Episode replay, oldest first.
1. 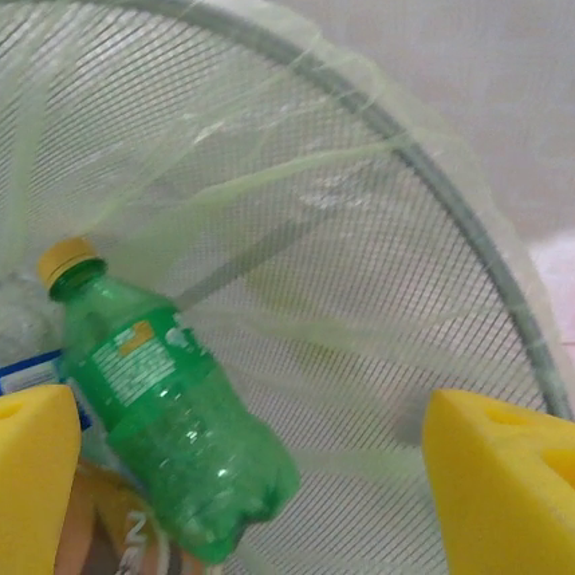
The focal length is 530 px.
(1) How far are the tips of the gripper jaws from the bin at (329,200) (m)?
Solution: 0.142 meters.
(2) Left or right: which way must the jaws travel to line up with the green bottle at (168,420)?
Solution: Left.
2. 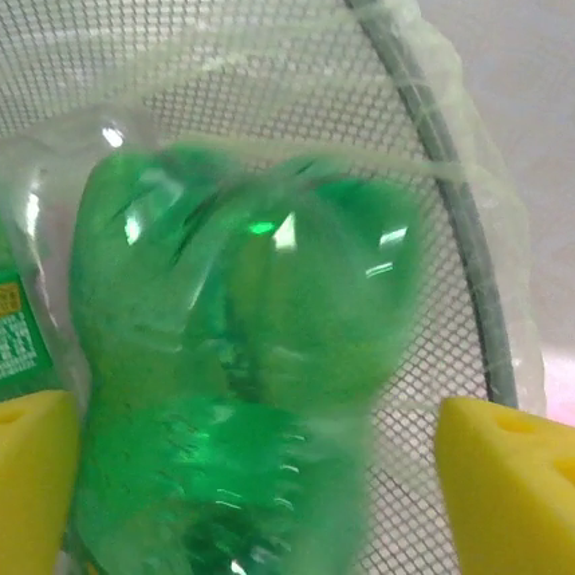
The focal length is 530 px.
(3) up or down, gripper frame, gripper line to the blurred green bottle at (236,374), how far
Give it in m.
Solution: Up: 0.004 meters.
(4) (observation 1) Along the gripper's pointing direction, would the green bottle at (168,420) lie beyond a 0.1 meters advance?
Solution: No.
